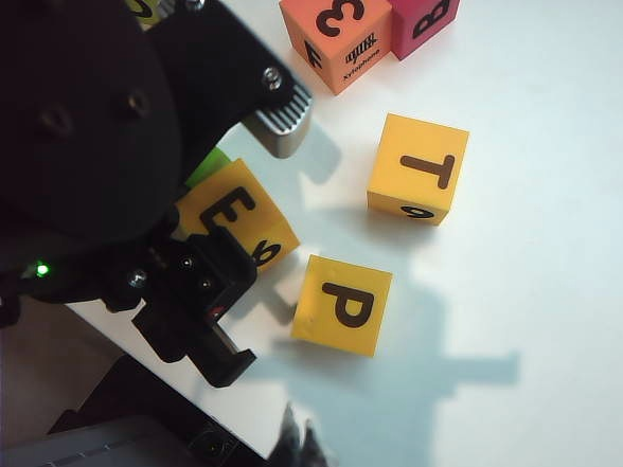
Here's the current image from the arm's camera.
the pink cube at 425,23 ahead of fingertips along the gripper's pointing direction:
0.295m.
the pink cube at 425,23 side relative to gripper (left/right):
Right.
